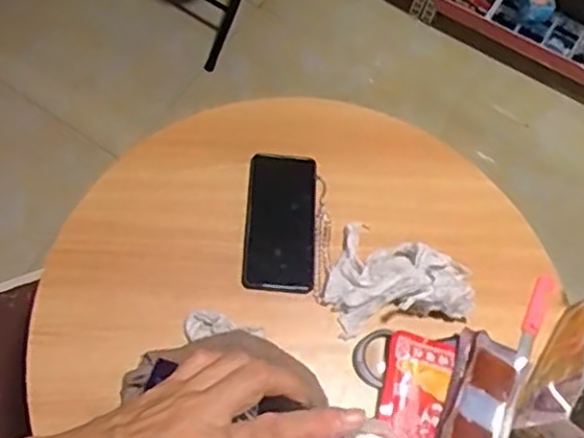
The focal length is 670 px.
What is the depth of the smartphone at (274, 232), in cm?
77.7
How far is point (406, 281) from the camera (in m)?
0.69
